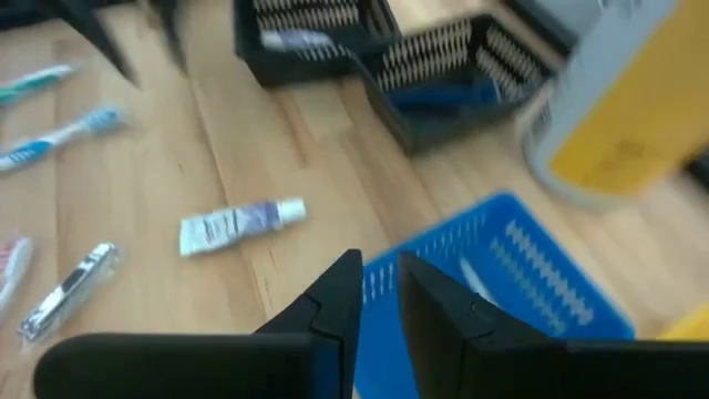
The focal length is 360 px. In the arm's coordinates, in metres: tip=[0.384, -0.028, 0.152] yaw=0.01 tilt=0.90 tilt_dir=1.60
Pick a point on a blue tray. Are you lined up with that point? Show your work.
Blue tray: pixel (491, 238)
Going straight down, the gripper lands at: (372, 349)
Error right in the image ≈ 0.092 m
Error up in the image ≈ 0.074 m
Image right, in the arm's axes = (cos(yaw), sin(yaw)) = (cos(0.01), sin(0.01)) = (1.000, 0.010)
Image up, in the arm's axes = (-sin(yaw), cos(yaw)) = (-0.010, 1.000)
Move = error right · image right + error up · image up = 0.092 · (1.000, 0.010) + 0.074 · (-0.010, 1.000) = (0.091, 0.075) m
Target = tip + move = (0.384, -0.028) + (0.091, 0.075) = (0.475, 0.047) m
Distance to move = √(0.091² + 0.075²) = 0.118 m
Lined up (within 0.02 m)? 0.118 ≥ 0.02, so no
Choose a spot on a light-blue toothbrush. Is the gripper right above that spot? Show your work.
Light-blue toothbrush: pixel (100, 122)
Going straight down, the gripper lands at: (372, 349)
Error right in the image ≈ -0.258 m
Error up in the image ≈ 0.204 m
Image right, in the arm's axes = (cos(yaw), sin(yaw)) = (cos(0.01), sin(0.01)) = (1.000, 0.010)
Image up, in the arm's axes = (-sin(yaw), cos(yaw)) = (-0.010, 1.000)
Move = error right · image right + error up · image up = -0.258 · (1.000, 0.010) + 0.204 · (-0.010, 1.000) = (-0.260, 0.201) m
Target = tip + move = (0.384, -0.028) + (-0.260, 0.201) = (0.124, 0.173) m
Distance to move = √((-0.260)² + 0.201²) = 0.329 m
Lined up (within 0.02 m)? 0.329 ≥ 0.02, so no
